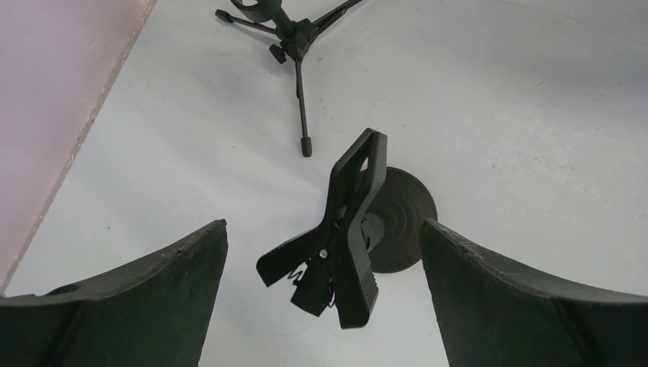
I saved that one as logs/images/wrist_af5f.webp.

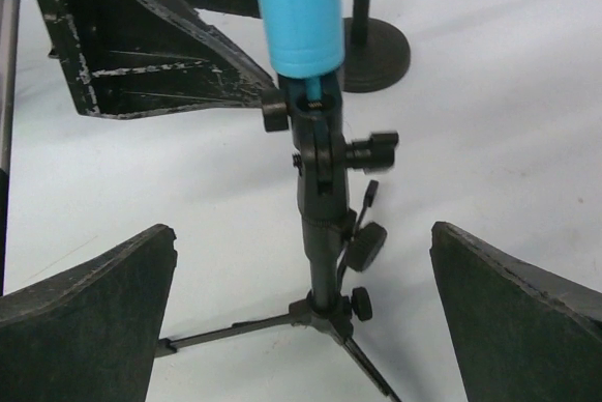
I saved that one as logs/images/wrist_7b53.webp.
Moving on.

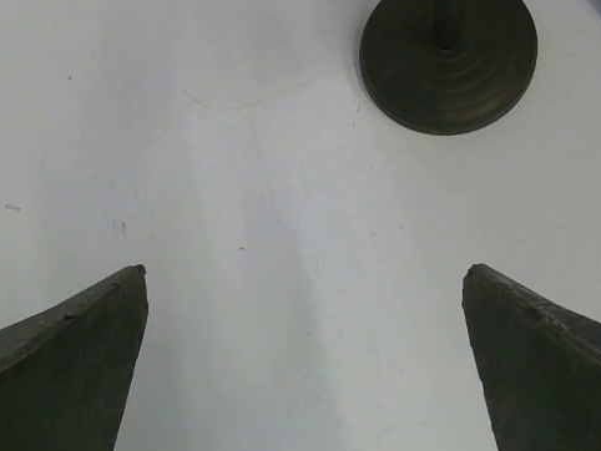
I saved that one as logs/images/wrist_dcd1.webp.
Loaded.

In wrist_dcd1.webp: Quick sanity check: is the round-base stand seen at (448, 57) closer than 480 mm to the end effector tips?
yes
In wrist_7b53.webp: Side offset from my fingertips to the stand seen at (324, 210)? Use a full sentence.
To line the gripper up with the stand seen at (324, 210), it needs to move 8 mm to the right.
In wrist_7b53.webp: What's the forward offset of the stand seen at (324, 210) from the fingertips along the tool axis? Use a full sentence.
Looking down the gripper's axis, the fingertips are behind the stand seen at (324, 210) by 18 mm.
